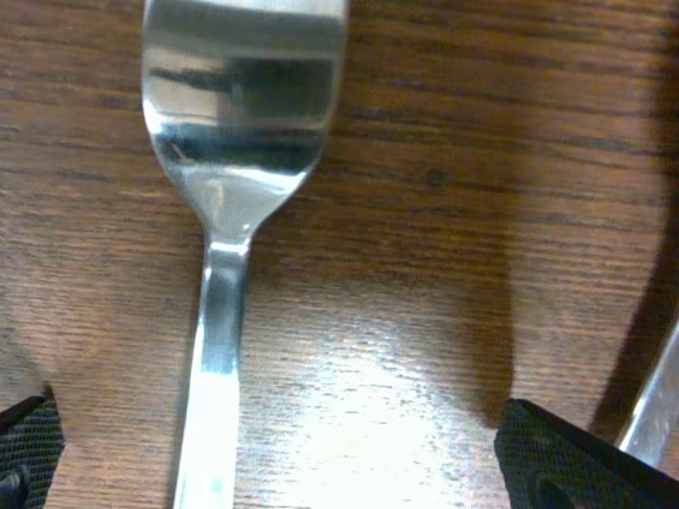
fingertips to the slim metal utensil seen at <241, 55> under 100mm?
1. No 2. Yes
2

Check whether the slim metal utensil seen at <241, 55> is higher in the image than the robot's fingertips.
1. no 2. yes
2

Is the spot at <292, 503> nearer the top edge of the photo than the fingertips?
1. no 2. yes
1

